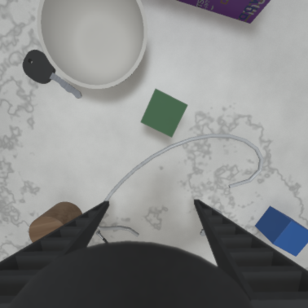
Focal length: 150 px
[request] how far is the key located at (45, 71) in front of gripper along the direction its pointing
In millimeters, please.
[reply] The key located at (45, 71): 18 mm.
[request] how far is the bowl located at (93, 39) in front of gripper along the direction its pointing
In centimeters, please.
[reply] Approx. 1.9 cm.
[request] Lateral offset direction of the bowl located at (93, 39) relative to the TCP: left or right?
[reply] For the bowl located at (93, 39), it's left.
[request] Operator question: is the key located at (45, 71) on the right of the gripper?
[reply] No.
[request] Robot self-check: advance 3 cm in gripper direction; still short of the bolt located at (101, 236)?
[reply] No.
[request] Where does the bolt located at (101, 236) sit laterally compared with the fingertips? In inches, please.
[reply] 2.4 in to the left, more or less.
